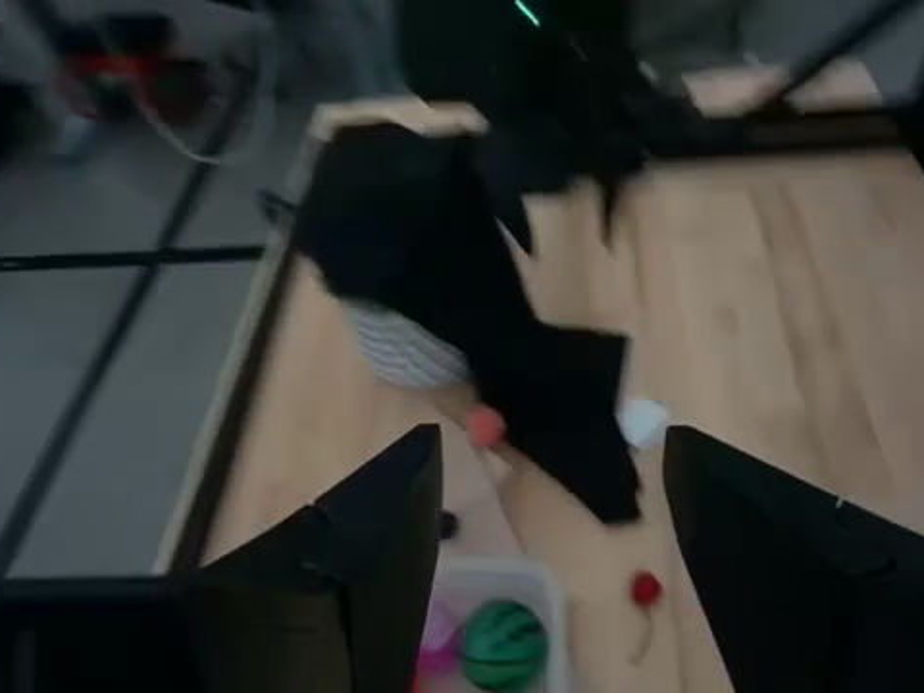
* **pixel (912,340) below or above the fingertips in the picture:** above
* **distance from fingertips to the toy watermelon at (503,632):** 13.9 inches
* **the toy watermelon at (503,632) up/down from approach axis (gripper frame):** down by 10.4 inches
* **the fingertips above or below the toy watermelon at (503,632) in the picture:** above
